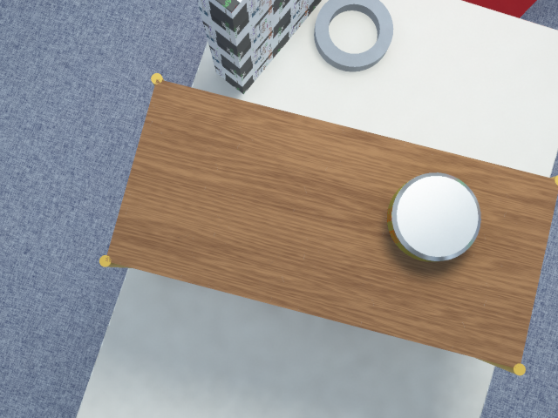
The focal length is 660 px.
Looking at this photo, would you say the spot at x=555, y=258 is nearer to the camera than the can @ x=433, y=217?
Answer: no
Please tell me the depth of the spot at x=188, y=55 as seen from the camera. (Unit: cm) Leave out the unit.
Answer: 167.7
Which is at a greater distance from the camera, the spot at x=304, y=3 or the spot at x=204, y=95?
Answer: spot at x=304, y=3
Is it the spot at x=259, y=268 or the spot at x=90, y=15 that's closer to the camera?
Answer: spot at x=259, y=268
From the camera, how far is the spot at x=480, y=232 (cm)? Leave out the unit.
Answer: 66.0
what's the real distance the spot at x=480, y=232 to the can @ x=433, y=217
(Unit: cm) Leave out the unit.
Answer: 6.7
